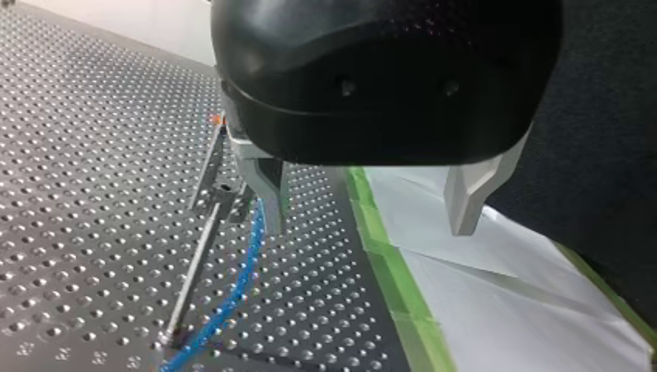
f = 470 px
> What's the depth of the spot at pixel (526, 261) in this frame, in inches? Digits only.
27.9
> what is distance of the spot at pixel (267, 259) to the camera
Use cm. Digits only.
43.6
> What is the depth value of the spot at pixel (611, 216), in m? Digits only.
0.786
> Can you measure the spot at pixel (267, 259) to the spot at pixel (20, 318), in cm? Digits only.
19.8
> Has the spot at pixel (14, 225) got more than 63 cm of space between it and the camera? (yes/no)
no
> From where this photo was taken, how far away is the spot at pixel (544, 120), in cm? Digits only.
81.9
